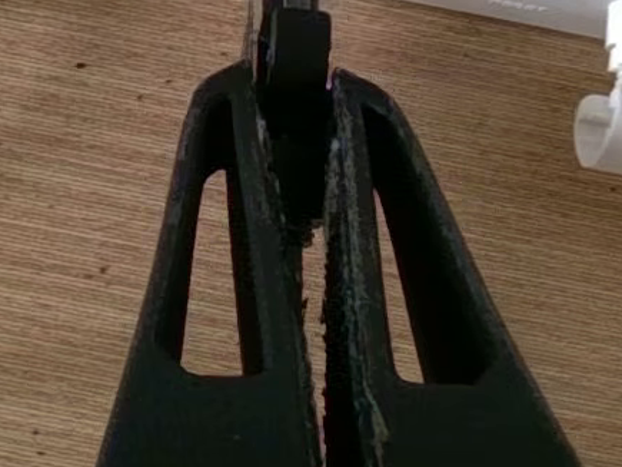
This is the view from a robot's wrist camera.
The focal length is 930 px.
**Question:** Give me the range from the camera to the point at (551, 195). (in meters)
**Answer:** Around 0.153 m.

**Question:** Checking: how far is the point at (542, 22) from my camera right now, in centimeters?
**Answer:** Around 14.8 cm.

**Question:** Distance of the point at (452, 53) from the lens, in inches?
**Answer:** Around 5.9 in.

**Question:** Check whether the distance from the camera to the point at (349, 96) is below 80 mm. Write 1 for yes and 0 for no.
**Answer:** 0

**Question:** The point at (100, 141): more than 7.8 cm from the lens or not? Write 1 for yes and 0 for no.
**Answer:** 1

